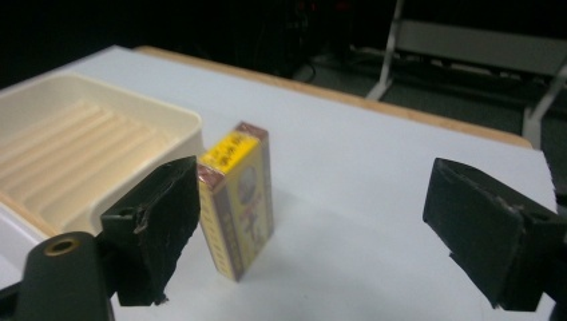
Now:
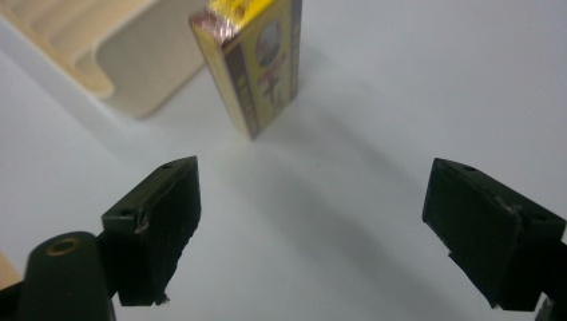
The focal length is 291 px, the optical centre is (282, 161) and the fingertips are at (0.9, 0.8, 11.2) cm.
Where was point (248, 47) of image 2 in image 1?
[231, 188]
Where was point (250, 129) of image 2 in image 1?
[235, 268]
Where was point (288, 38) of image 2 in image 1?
[261, 180]
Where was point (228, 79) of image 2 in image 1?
[215, 217]
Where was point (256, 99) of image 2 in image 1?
[239, 235]
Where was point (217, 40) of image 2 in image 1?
[208, 183]
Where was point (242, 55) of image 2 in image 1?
[227, 194]
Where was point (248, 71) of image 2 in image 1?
[231, 209]
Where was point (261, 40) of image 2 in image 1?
[241, 181]
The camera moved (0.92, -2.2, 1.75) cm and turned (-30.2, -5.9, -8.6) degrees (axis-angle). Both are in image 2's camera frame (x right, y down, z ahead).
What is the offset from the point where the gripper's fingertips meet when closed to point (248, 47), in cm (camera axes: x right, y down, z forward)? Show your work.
Same point in image 1: (231, 188)
Lens distortion: small
With the camera's turn undone = (231, 188) rotated by (30.2, 5.9, 8.6) degrees = (267, 20)
Disparity in y = 20 - 47 = -27 px
Pixels from centre = 20 - 161 = -141 px
Depth = (focal length * move down - pixels from centre * move ahead) / disparity = (291 * (-2.2) - (-141) * 1.75) / (-27) = (-640.2 - (-246.75)) / (-27) = -393.45 / (-27) = 14.6 cm
Right of the camera = (x - centre x) * depth / focal length = (248 - 282) * 14.6 / 291 = -1.7 cm
Down from the camera = (y - centre y) * depth / focal length = (47 - 161) * 14.6 / 291 = -5.7 cm
From the fingertips = (right, down, depth) - fingertips = (-1.7, -5.7, 14.6) - (0.9, 0.8, 11.2) = (-2.6, -6.5, 3.4) cm
Between the fingers? no
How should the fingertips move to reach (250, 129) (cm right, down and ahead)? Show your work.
Same point in image 1: (235, 268)
Lens distortion: small
With the camera's turn undone = (235, 268) rotated by (30.2, 5.9, 8.6) degrees = (264, 104)
Disparity in y = 104 - 129 = -25 px
Pixels from centre = 104 - 161 = -57 px
Depth = (focal length * move down - pixels from centre * move ahead) / disparity = (291 * (-2.2) - (-57) * 1.75) / (-25) = (-640.2 - (-99.75)) / (-25) = -540.45 / (-25) = 21.6 cm
Right of the camera = (x - centre x) * depth / focal length = (250 - 282) * 21.6 / 291 = -2.4 cm
Down from the camera = (y - centre y) * depth / focal length = (129 - 161) * 21.6 / 291 = -2.4 cm
From the fingertips = (right, down, depth) - fingertips = (-2.4, -2.4, 21.6) - (0.9, 0.8, 11.2) = (-3.3, -3.2, 10.4) cm
Between the fingers? no
